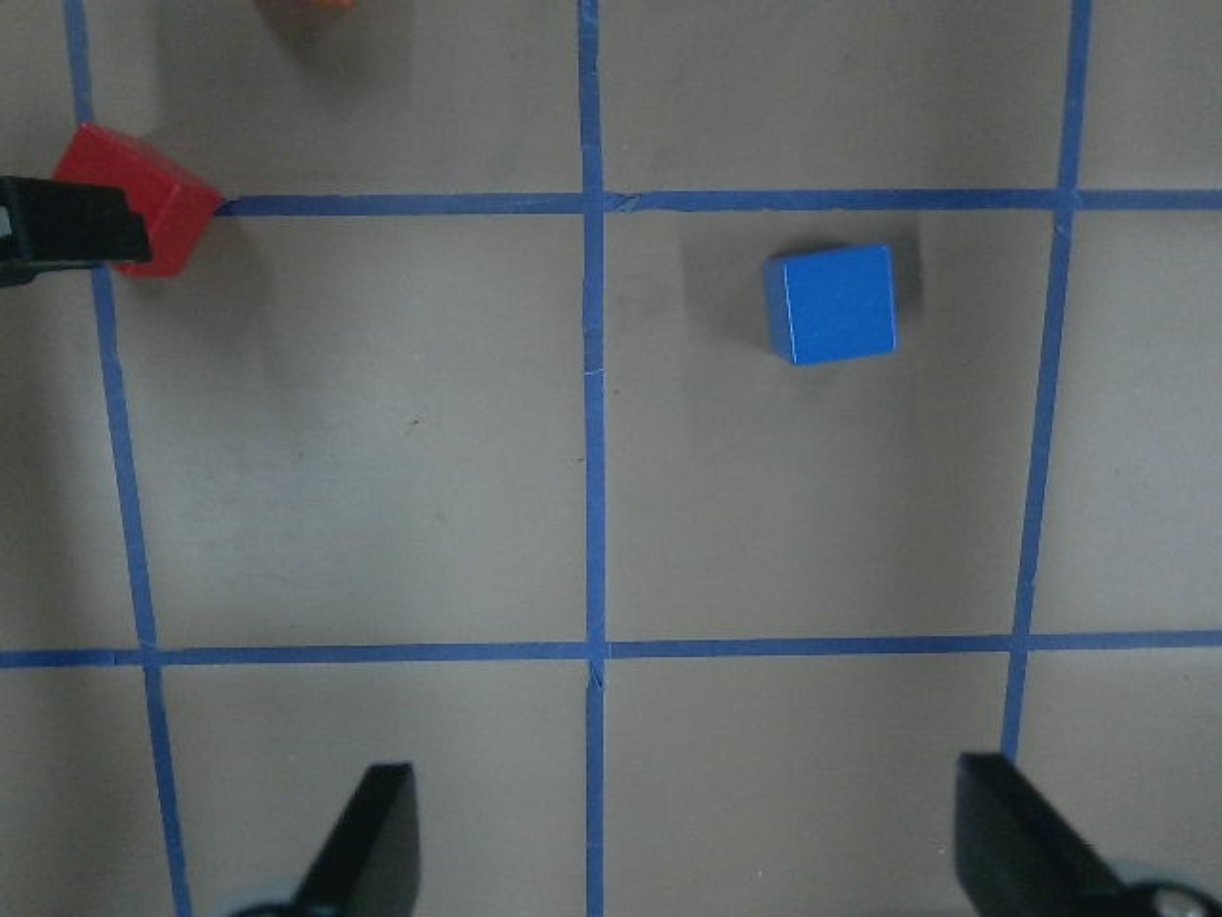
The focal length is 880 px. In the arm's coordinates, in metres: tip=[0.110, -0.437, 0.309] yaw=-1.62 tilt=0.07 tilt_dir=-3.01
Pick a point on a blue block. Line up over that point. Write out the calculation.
Blue block: at (829, 297)
Spot straight below the gripper: (632, 474)
Offset right in the picture ~ 0.091 m
Offset up in the picture ~ 0.092 m
Picture right, in the arm's axes = (cos(yaw), sin(yaw)) = (cos(-1.62), sin(-1.62)) = (-0.049, -0.999)
Picture up, in the arm's axes = (-sin(yaw), cos(yaw)) = (0.999, -0.049)
Move = offset right * picture right + offset up * picture up = 0.091 * (-0.049, -0.999) + 0.092 * (0.999, -0.049) = (0.087, -0.095) m
Target = tip + move = (0.110, -0.437) + (0.087, -0.095) = (0.197, -0.532) m
Length of the move = sqrt(0.087**2 + (-0.095)**2) = 0.129 m
Lined up before the move (within 0.02 m)? 0.129 >= 0.02, so no
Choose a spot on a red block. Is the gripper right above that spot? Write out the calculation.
Red block: at (176, 201)
Spot straight below the gripper: (632, 474)
Offset right in the picture ~ -0.204 m
Offset up in the picture ~ 0.138 m
Picture right, in the arm's axes = (cos(yaw), sin(yaw)) = (cos(-1.62), sin(-1.62)) = (-0.049, -0.999)
Picture up, in the arm's axes = (-sin(yaw), cos(yaw)) = (0.999, -0.049)
Move = offset right * picture right + offset up * picture up = -0.204 * (-0.049, -0.999) + 0.138 * (0.999, -0.049) = (0.148, 0.197) m
Target = tip + move = (0.110, -0.437) + (0.148, 0.197) = (0.258, -0.240) m
Length of the move = sqrt(0.148**2 + 0.197**2) = 0.246 m
Lined up (within 0.02 m)? 0.246 >= 0.02, so no
